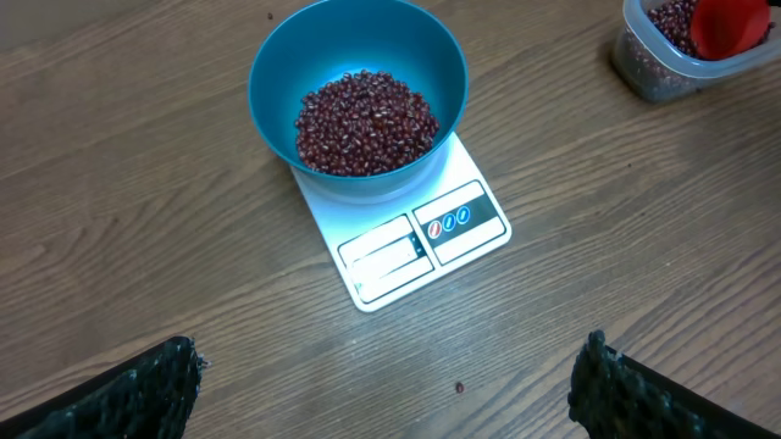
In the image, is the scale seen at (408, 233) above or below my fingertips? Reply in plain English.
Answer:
In the image, the scale seen at (408, 233) is above the fingertips.
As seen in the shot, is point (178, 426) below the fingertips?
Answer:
Yes.
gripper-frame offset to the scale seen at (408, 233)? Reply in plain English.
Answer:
You'd move 0.014 m to the right, 0.091 m down and 0.237 m forward.
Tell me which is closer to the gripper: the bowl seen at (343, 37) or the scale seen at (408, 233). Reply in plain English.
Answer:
The scale, it's closer.
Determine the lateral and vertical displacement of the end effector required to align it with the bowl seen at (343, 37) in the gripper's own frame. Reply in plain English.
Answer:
To line the gripper up with the bowl seen at (343, 37) in its own frame, it should move 0.044 m to the left and 0.064 m up.
